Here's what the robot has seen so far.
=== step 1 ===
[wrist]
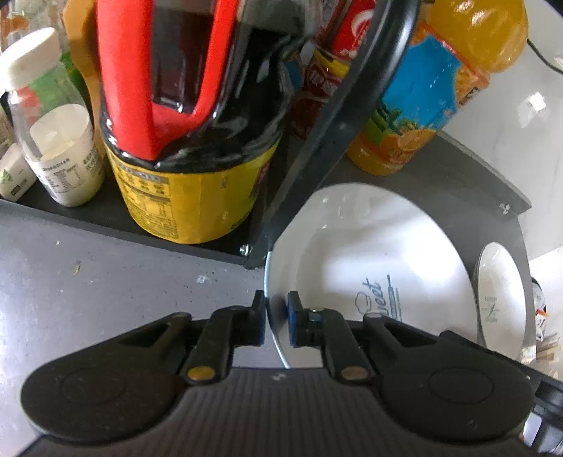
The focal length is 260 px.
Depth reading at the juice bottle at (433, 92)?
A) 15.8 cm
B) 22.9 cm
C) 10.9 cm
A
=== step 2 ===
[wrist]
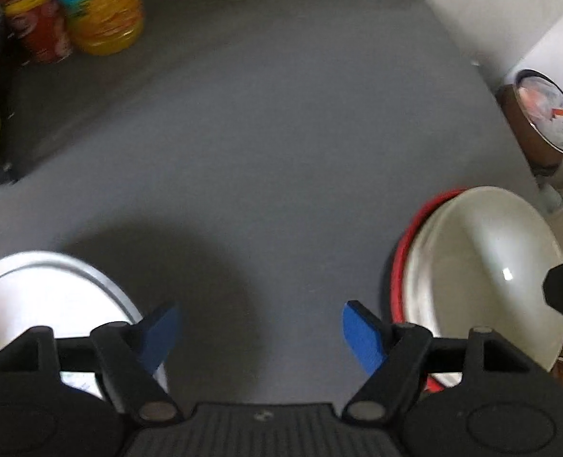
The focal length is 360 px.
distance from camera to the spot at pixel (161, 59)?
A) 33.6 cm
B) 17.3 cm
A
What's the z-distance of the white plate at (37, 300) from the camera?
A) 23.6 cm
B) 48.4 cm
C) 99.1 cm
A
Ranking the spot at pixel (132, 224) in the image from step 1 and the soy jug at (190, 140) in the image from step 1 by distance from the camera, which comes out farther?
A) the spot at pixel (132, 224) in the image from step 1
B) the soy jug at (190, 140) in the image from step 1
A
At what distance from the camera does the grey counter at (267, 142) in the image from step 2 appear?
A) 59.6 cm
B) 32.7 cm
B
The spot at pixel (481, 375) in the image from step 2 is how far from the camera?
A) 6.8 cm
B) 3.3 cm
A
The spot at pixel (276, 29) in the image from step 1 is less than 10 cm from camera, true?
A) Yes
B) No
A
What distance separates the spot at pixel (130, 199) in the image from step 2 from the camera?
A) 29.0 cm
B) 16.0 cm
A
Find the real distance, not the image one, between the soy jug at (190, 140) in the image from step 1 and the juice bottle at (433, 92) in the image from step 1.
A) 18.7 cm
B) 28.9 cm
A
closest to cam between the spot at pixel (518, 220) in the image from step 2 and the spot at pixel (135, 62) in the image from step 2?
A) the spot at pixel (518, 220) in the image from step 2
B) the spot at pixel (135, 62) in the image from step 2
A
